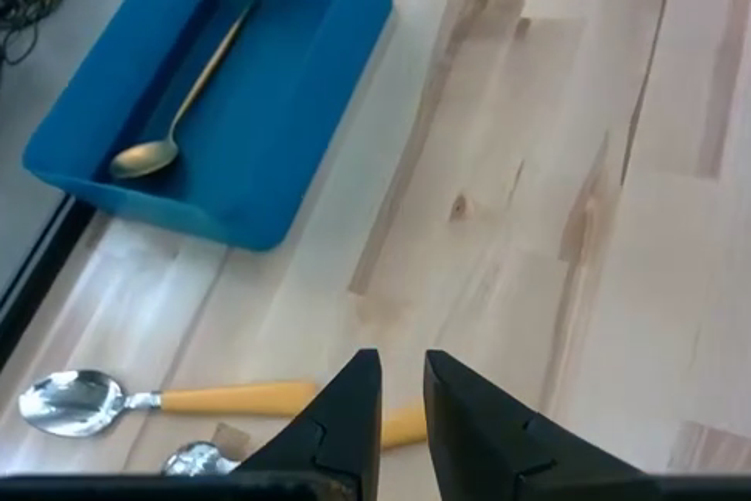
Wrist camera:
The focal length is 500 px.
Suppose the picture is shown in a mirror. Does the gold spoon at (147, 155) then appear on the left? no
Which way should the camera turn, left or right, for the blue rectangular bin at (251, 177) to leave the frame before whatever is at the centre of the current view does? right
